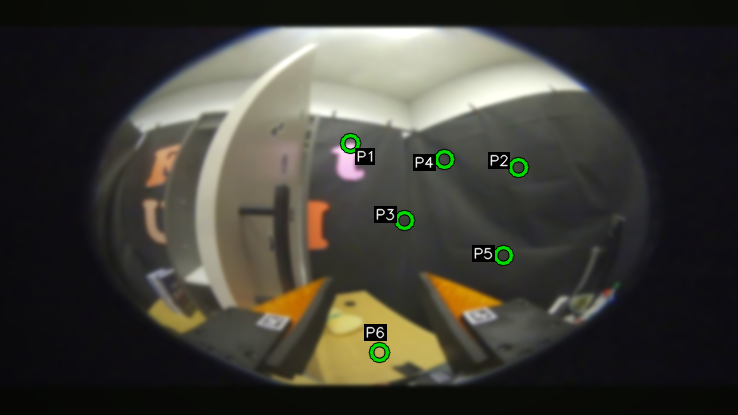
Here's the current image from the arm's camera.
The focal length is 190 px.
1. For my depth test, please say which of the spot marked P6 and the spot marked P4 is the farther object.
In terms of distance to the camera, between the spot marked P6 and the spot marked P4 the larger belongs to the spot marked P4.
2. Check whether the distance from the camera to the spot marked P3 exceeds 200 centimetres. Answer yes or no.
No.
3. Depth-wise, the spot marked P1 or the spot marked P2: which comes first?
Between the spot marked P1 and the spot marked P2, the one closer to the camera is the spot marked P2.
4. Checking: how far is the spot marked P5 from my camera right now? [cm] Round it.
From the viewpoint of this photo, the spot marked P5 is 69 centimetres away.
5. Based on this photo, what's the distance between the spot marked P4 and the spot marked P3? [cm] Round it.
The real-world distance between the spot marked P4 and the spot marked P3 is approximately 49 centimetres.
